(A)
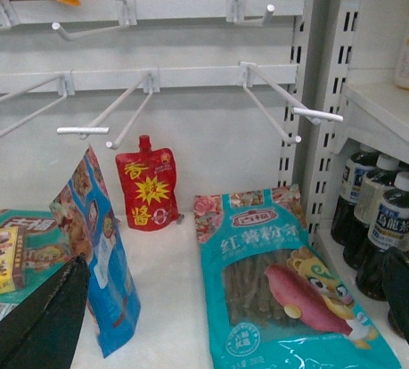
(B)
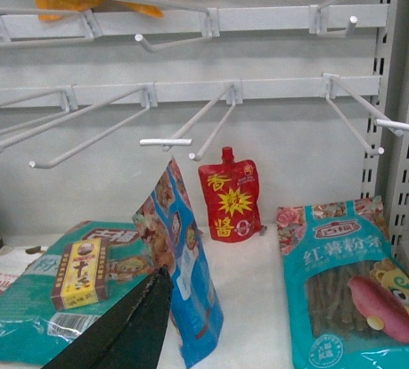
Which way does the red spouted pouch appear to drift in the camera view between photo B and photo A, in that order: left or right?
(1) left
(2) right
1
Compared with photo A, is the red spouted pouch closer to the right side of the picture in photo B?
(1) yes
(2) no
1
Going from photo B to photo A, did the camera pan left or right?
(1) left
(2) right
2
